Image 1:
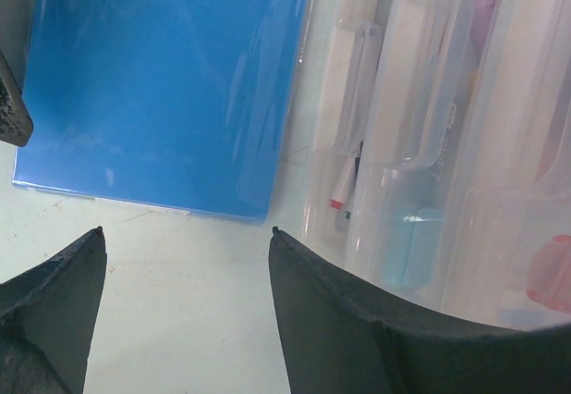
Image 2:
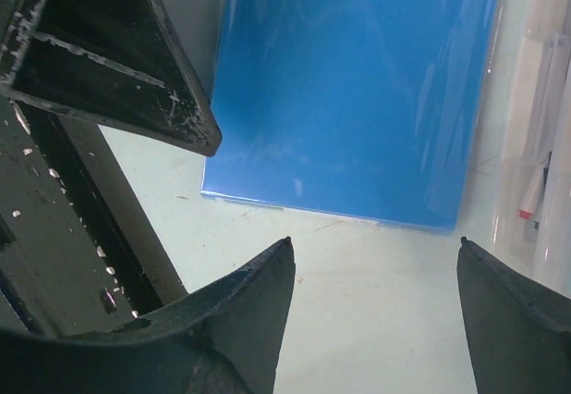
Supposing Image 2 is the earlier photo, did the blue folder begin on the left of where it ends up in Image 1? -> No.
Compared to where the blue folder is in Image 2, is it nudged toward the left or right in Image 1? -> Left.
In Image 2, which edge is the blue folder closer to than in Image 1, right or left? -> Right.
